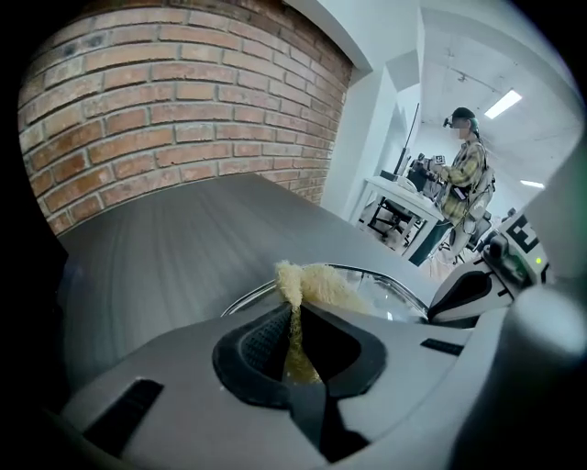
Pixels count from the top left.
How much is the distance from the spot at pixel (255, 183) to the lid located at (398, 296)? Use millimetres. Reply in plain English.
They're about 453 millimeters apart.
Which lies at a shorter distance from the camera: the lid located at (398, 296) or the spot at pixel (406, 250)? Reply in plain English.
The lid located at (398, 296) is in front.
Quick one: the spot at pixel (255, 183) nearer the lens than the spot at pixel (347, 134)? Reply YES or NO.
YES.
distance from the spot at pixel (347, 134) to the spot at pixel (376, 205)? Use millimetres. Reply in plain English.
Roughly 1135 millimeters in a straight line.
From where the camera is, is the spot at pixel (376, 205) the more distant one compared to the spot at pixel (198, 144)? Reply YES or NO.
YES.
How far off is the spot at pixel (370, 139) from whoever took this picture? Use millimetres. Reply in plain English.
The depth is 674 millimeters.
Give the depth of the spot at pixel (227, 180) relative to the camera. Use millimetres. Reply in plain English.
Close to 404 millimeters.
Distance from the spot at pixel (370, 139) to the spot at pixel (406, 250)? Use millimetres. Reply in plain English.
817 millimeters
